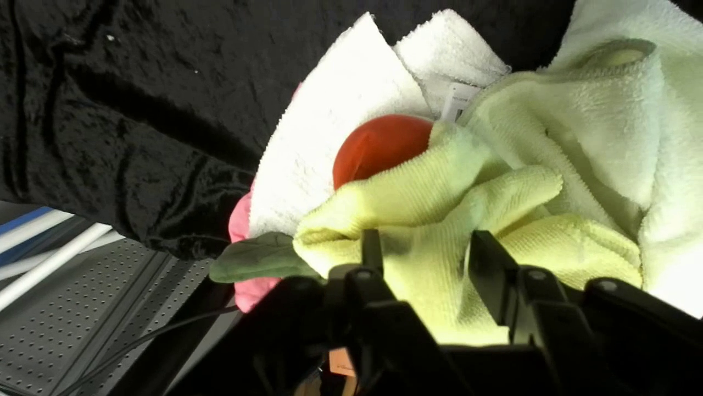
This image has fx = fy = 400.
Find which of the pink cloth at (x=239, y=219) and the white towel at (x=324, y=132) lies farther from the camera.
The pink cloth.
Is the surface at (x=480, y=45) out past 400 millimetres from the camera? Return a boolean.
False
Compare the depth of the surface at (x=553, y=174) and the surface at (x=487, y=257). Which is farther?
The surface at (x=553, y=174).
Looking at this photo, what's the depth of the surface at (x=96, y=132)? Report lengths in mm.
379 millimetres.
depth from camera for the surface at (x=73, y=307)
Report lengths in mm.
1007 millimetres.
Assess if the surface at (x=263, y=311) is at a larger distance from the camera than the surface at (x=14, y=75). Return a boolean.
False
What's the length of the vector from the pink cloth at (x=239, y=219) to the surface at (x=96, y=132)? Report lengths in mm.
176 millimetres.
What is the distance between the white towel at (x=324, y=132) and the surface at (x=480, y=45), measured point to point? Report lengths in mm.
110 millimetres.
